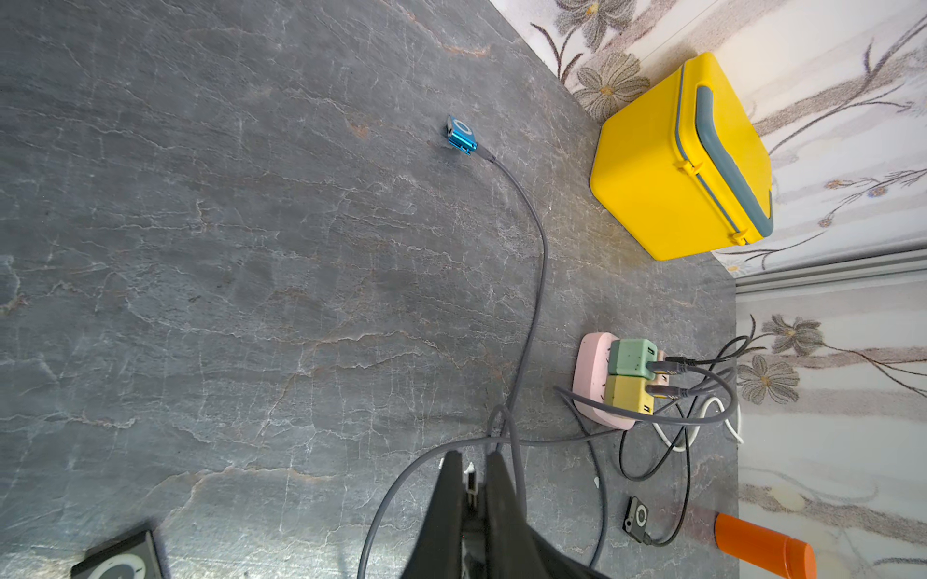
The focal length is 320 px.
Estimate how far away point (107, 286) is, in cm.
18.8
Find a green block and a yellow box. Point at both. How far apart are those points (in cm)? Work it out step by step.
Green block: at (632, 352), depth ≈ 37.6 cm
Yellow box: at (681, 177), depth ≈ 40.2 cm
Offset in the image plane ≈ 21.1 cm
Depth offset = 40.2 - 37.6 = 2.6 cm
Distance = sqrt(offset in the image plane^2 + depth offset^2) = sqrt(21.1^2 + 2.6^2) = 21.3 cm
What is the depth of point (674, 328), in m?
0.569
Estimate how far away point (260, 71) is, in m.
0.251
